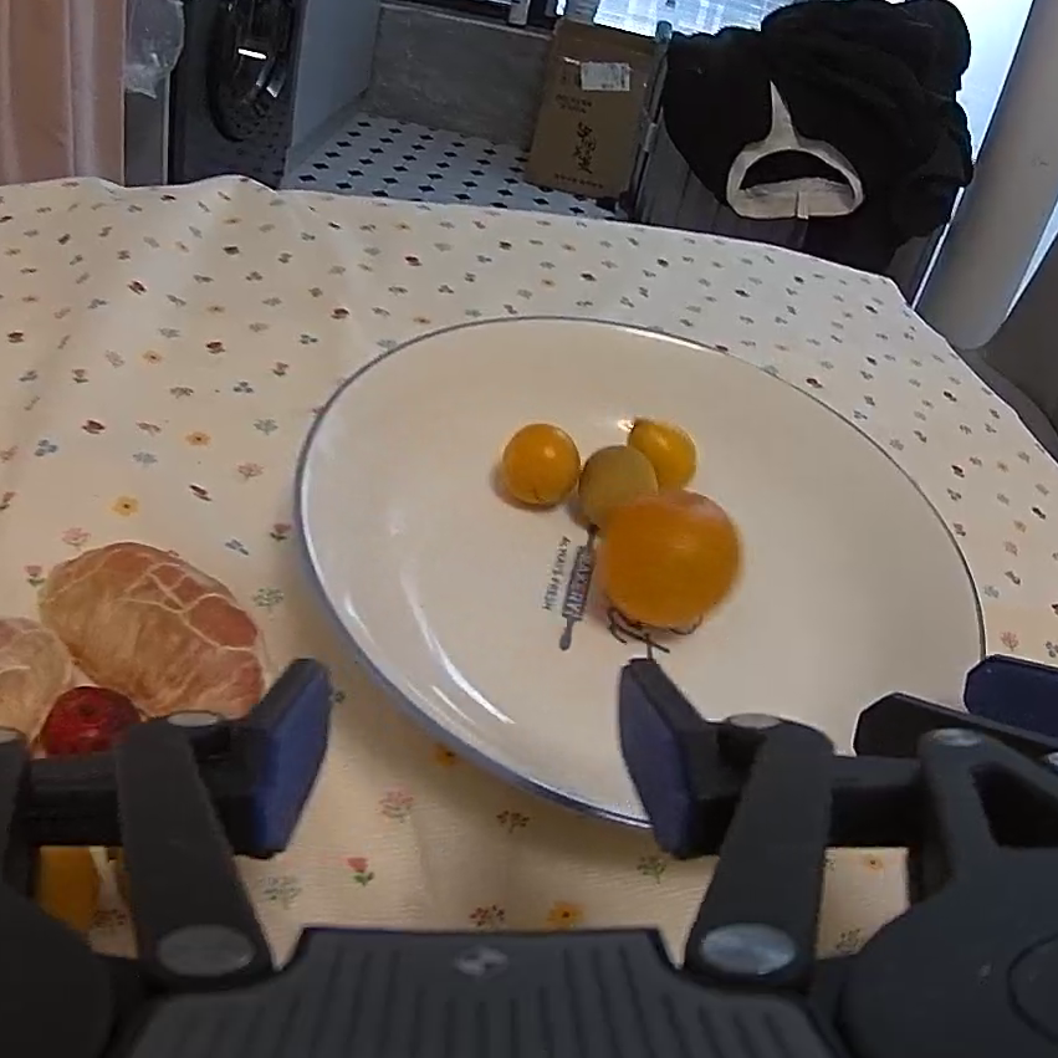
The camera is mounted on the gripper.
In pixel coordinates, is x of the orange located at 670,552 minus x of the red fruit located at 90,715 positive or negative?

positive

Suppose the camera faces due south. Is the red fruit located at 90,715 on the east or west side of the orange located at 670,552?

east

